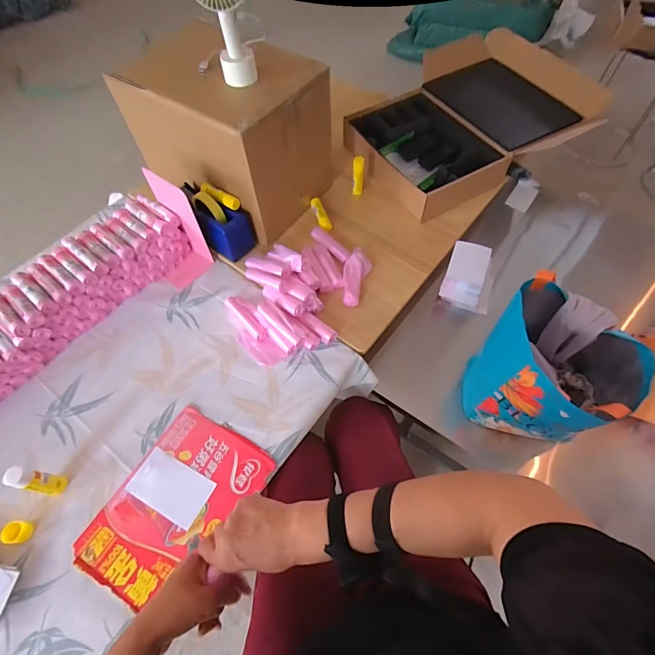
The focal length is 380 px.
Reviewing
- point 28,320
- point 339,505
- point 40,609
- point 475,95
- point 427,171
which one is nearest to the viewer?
point 339,505

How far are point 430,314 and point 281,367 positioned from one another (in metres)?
0.396

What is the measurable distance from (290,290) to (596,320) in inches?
21.50

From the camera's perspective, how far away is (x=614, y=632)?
0.631ft

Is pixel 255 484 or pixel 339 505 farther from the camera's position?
pixel 255 484

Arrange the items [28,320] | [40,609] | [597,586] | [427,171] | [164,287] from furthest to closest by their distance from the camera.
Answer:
[427,171] → [164,287] → [28,320] → [40,609] → [597,586]

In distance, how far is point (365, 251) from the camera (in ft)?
2.933

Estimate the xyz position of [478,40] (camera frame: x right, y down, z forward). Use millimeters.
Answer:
(441, -839, 1111)

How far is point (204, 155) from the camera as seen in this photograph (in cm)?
78.9

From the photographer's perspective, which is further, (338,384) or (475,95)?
(475,95)

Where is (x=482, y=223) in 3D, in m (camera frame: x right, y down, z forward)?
(0.428, -0.287, 1.052)

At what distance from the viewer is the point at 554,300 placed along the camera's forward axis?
631mm

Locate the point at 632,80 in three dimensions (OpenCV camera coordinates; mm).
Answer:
(1418, -1149, 1765)

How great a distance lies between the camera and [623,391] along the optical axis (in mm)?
589

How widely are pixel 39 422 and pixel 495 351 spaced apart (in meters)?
0.841

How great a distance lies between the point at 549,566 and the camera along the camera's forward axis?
25.6cm

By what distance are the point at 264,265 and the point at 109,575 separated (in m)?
0.600

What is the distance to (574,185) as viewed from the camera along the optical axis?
1.845 metres

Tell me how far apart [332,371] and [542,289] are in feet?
1.296

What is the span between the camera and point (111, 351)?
0.792m

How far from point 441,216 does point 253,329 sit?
0.543 meters

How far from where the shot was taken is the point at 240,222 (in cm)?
84.5

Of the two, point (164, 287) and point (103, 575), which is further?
point (164, 287)
